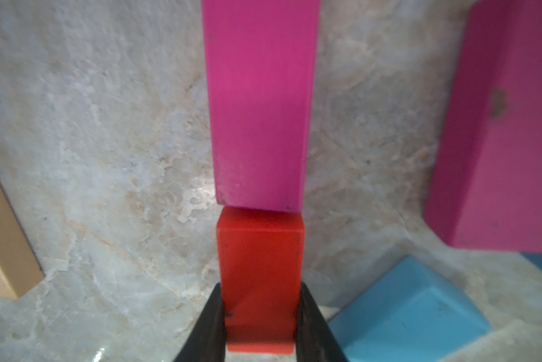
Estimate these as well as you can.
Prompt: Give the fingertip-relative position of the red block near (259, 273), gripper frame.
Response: 0.3 centimetres left; 2.5 centimetres up; 1.0 centimetres back.

